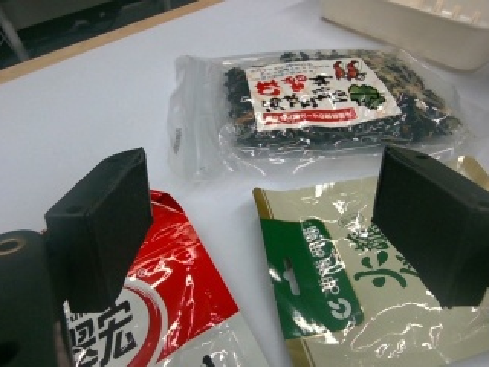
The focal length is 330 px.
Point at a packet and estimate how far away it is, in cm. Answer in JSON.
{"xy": [272, 110], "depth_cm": 28.2}
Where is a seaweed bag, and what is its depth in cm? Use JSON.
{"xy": [362, 317], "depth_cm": 18.4}
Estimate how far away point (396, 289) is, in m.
0.190
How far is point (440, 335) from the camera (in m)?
0.181
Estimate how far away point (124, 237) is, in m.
0.087
